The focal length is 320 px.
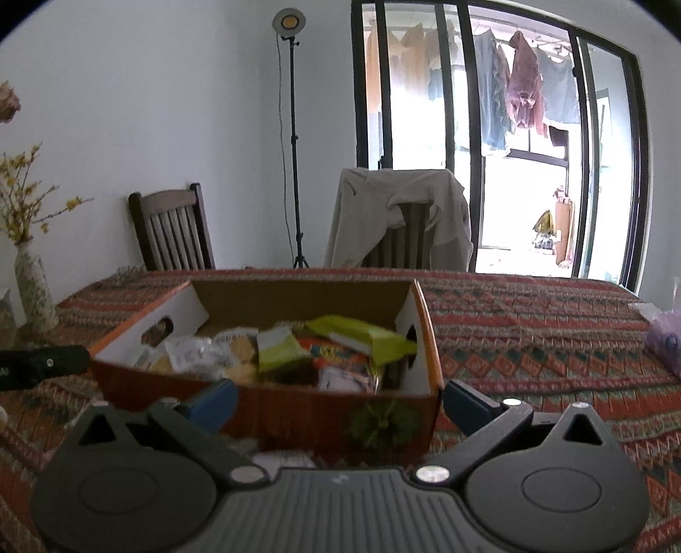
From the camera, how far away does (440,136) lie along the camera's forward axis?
5.857 feet

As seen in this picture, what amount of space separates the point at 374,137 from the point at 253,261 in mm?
1106

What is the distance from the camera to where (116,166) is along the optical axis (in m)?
0.711

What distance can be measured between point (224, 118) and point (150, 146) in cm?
60.5

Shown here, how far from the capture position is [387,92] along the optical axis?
5.373 feet

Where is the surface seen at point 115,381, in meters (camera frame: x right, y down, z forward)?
(-0.214, 0.071, 0.238)

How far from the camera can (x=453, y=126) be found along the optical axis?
1.715 metres

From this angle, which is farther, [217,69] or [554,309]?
[217,69]

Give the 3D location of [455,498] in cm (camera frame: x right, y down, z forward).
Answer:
(2.1, 3.5, 4.8)

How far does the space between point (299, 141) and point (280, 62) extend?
561 mm

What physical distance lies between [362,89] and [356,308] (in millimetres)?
1847

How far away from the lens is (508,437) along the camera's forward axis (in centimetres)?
6.9

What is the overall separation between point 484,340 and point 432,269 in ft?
2.663

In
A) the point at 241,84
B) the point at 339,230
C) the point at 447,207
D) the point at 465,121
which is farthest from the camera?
the point at 465,121

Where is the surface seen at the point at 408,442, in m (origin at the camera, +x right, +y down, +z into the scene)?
(0.050, 0.100, 0.217)

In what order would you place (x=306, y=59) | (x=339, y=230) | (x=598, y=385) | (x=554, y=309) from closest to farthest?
(x=598, y=385), (x=554, y=309), (x=339, y=230), (x=306, y=59)

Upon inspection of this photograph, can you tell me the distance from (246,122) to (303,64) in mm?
560

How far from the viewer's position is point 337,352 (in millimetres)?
325

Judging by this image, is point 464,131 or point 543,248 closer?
point 464,131

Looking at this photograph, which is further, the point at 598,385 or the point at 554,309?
the point at 554,309

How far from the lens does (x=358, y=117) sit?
1723 mm

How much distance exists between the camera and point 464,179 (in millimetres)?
1864

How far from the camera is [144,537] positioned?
0.033 metres
